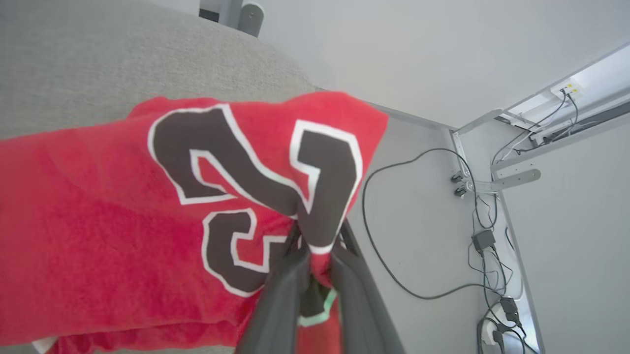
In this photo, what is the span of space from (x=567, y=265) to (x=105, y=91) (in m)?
0.93

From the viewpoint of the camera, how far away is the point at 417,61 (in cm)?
67.9

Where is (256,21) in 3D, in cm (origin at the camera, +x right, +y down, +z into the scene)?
(-12.4, -33.1, 50.8)

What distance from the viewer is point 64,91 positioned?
7.38 inches

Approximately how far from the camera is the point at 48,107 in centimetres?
17.7

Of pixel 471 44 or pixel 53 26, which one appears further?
pixel 471 44

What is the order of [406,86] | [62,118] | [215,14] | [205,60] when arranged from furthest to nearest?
[406,86]
[215,14]
[205,60]
[62,118]

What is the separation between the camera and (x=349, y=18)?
1.795ft

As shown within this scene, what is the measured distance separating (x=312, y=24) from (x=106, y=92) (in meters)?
0.48

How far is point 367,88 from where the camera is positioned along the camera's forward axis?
76.9 cm

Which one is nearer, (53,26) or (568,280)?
(53,26)

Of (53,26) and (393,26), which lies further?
(393,26)

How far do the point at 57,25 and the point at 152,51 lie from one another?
79 millimetres

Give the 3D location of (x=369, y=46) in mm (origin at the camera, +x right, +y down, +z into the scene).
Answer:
(142, -337, 623)

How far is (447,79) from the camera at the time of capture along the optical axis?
73.6 centimetres

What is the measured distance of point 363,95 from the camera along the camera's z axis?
79.4 centimetres

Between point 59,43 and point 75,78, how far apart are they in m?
0.04

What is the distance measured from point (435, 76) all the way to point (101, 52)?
0.79 meters

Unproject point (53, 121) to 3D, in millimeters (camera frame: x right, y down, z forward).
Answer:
(-200, -43, 176)

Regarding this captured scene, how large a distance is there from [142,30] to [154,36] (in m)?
0.01

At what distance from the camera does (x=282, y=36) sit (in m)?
0.57

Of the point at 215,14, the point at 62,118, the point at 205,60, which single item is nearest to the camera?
the point at 62,118

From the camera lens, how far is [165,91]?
23.2 centimetres
